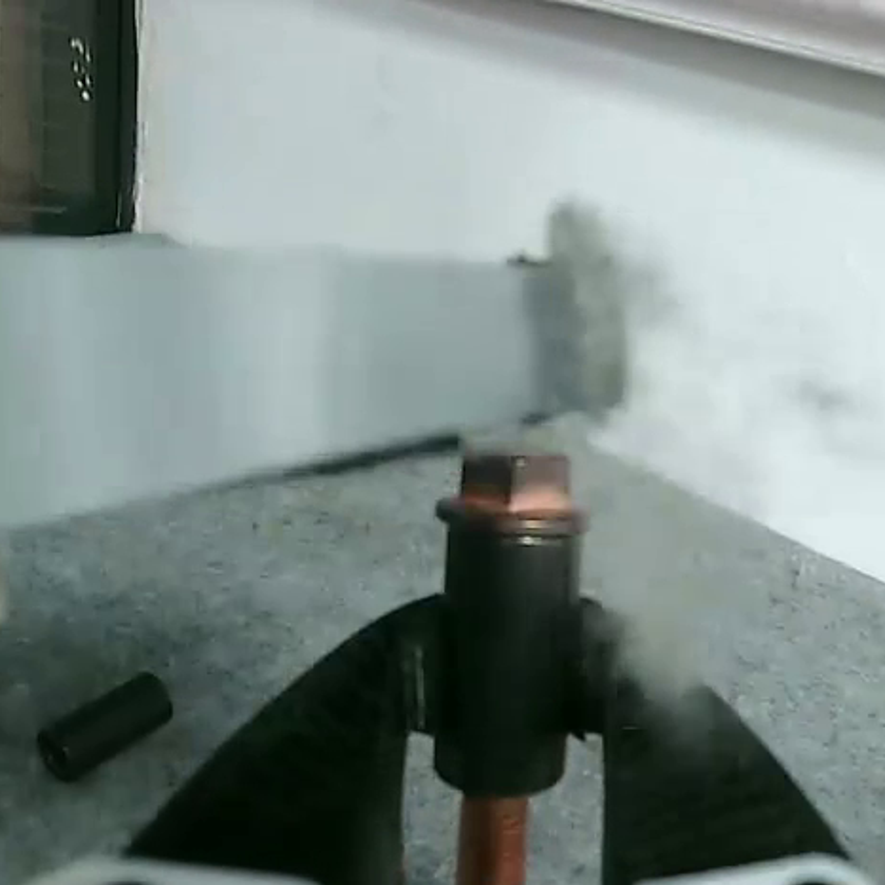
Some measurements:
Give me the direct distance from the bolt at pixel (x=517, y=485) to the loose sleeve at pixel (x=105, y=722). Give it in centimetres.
20.8 centimetres.
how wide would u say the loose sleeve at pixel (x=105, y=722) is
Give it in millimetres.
17 millimetres.
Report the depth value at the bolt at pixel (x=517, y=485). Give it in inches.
4.1 inches.
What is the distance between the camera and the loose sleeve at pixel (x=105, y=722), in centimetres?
25.3 centimetres.
